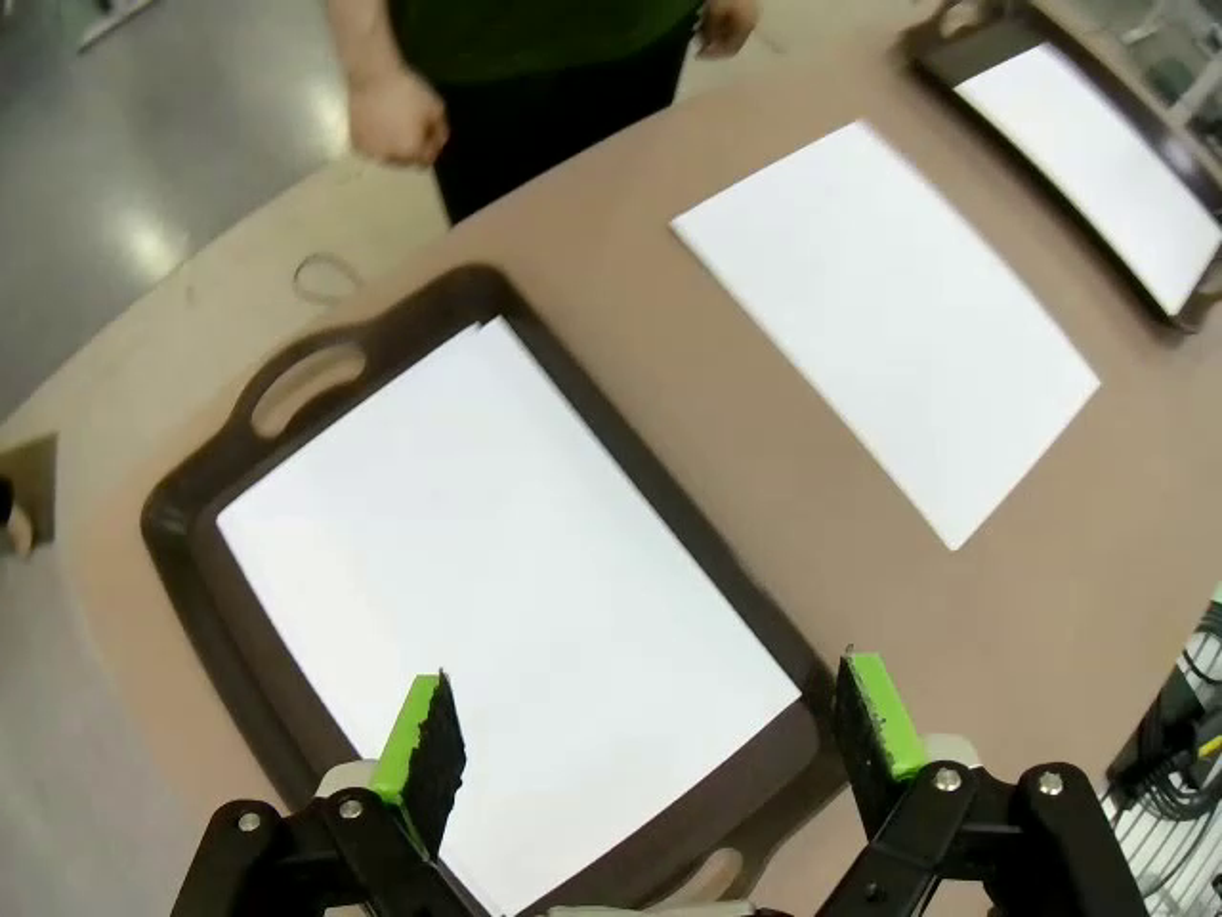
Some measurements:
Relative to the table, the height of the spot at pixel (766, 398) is 0.000 m.
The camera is 0.399 m above the table.
